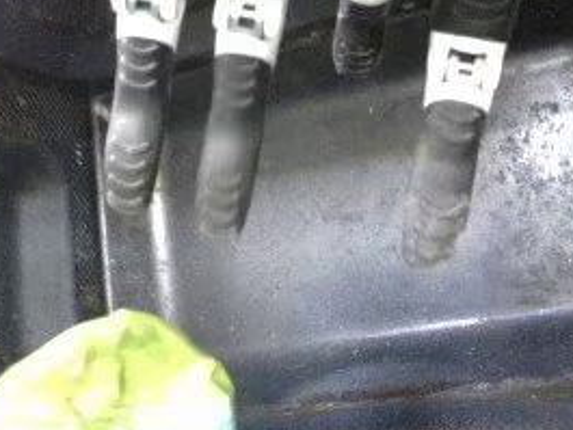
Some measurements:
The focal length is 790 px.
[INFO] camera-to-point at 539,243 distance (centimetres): 34.2
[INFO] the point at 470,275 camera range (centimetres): 35.4
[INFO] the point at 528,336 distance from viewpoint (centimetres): 33.5
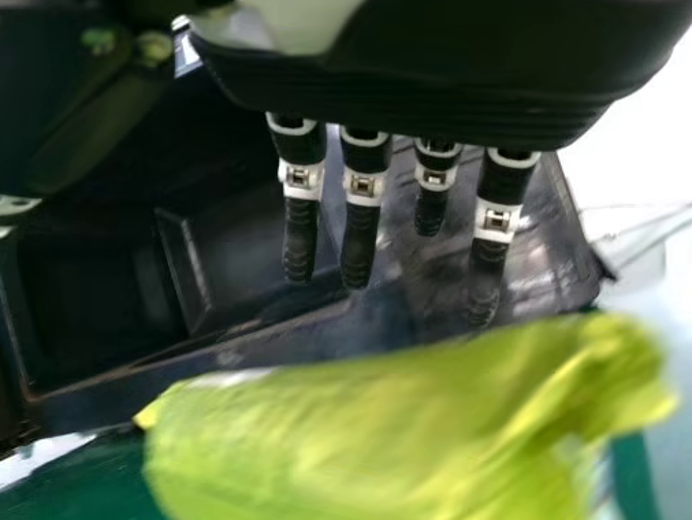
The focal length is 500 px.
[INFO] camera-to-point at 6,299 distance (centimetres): 37.4
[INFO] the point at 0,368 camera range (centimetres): 36.6
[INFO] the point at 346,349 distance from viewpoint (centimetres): 29.3
